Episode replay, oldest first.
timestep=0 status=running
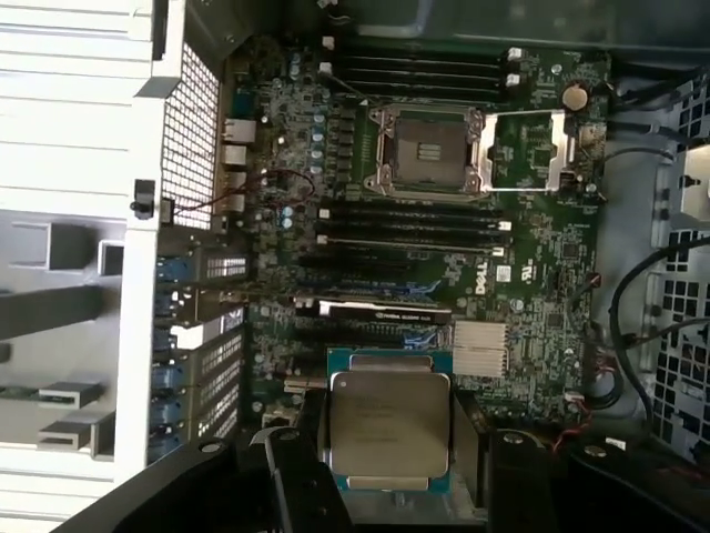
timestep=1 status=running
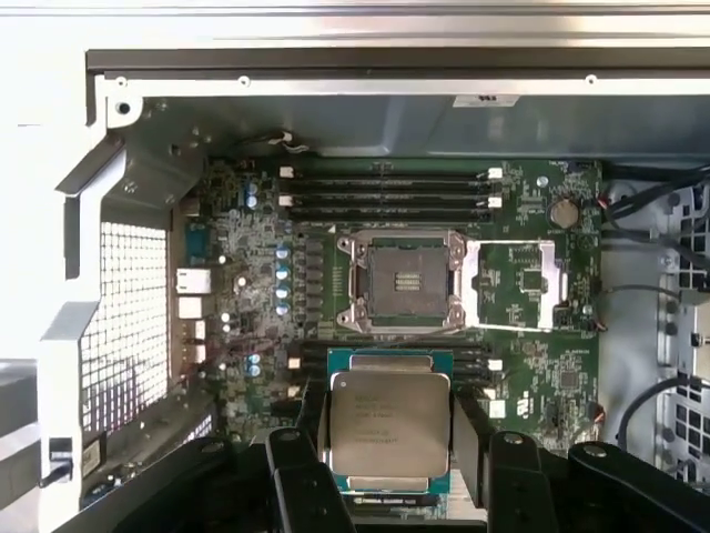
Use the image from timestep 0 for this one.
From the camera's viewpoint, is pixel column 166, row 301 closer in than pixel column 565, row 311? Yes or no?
yes
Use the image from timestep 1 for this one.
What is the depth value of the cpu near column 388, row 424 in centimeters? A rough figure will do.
16 cm
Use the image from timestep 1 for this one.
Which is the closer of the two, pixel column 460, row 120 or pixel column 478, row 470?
pixel column 478, row 470
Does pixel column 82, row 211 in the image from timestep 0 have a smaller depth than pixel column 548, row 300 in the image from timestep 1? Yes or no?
no
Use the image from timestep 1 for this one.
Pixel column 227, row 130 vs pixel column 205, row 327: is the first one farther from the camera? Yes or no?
no
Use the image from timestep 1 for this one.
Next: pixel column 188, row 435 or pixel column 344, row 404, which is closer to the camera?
pixel column 344, row 404
